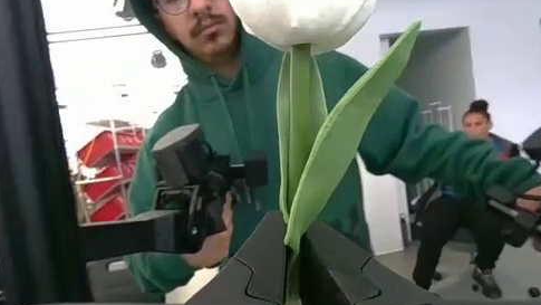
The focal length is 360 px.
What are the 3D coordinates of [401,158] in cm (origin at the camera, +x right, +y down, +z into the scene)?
(22.9, 1.0, 64.6)

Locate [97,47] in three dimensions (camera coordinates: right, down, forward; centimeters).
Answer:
(-178.5, -107.9, 375.6)

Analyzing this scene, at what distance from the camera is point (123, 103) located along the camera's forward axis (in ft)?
12.44

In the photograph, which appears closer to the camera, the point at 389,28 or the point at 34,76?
the point at 34,76

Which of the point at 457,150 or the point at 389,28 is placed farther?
the point at 389,28

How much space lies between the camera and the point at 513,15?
4.04m

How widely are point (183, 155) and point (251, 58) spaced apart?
260 millimetres

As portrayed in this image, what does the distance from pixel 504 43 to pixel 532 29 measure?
0.35 metres

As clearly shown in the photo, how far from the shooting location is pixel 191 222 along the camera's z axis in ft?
1.21

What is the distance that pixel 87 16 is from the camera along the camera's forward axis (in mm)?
3699

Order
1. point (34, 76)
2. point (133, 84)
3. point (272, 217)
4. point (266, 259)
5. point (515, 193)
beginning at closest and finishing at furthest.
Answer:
point (266, 259) → point (272, 217) → point (34, 76) → point (515, 193) → point (133, 84)

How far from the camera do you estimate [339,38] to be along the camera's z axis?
0.10m

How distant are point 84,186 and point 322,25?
161.86 inches

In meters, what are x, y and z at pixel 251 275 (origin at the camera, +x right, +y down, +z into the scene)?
(-0.004, 0.023, 0.066)

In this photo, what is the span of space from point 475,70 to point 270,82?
13.518ft

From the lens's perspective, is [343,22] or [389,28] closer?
[343,22]

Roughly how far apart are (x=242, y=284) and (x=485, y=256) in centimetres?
297.8

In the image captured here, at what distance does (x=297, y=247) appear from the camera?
0.09m

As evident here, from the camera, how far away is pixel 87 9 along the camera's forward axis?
3698mm

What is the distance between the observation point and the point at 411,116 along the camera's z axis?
0.64m

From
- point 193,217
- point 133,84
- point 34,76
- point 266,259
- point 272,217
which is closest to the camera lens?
point 266,259

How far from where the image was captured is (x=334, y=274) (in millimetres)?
68

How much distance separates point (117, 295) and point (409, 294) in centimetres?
137.6
